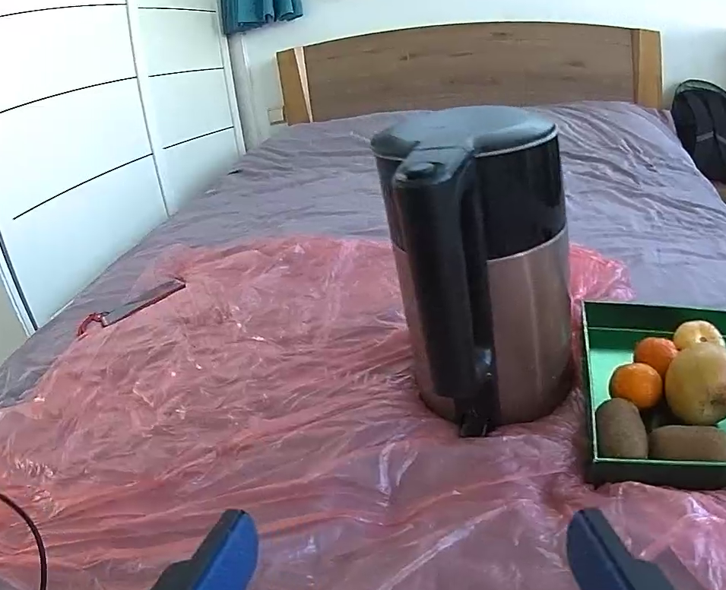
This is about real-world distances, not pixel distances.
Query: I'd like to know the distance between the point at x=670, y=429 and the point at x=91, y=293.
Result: 969 mm.
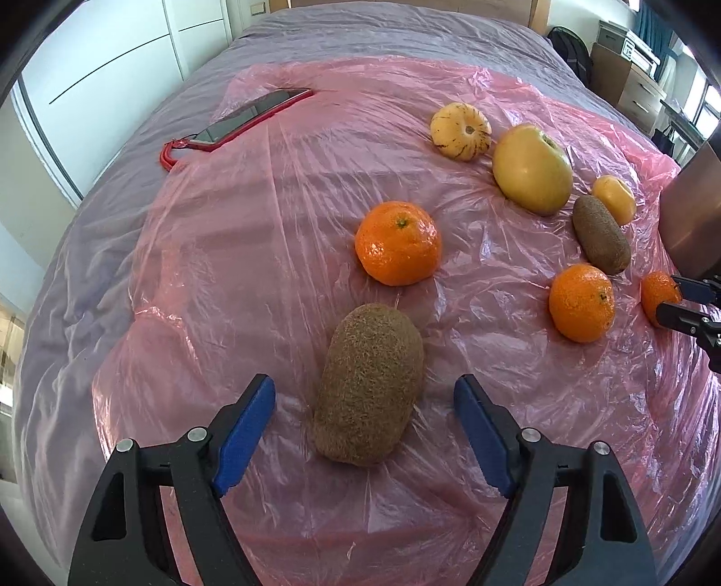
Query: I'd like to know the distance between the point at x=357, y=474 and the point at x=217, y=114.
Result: 399 mm.
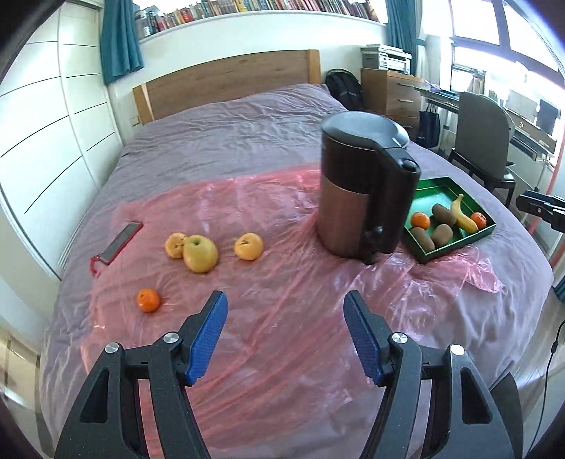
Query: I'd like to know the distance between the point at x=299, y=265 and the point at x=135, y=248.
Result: 395 mm.
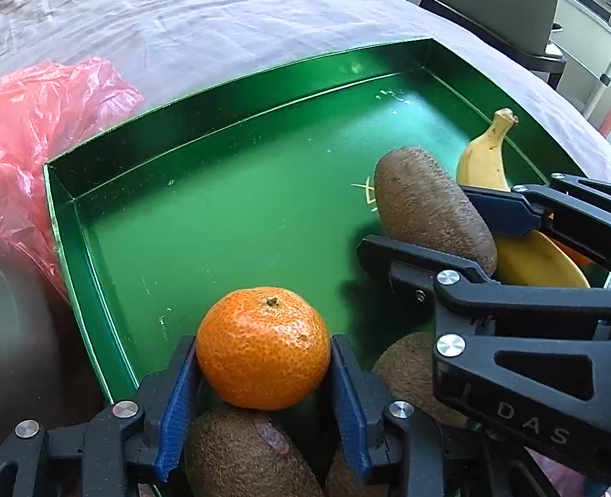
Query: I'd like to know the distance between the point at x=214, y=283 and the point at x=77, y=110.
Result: 130 mm.
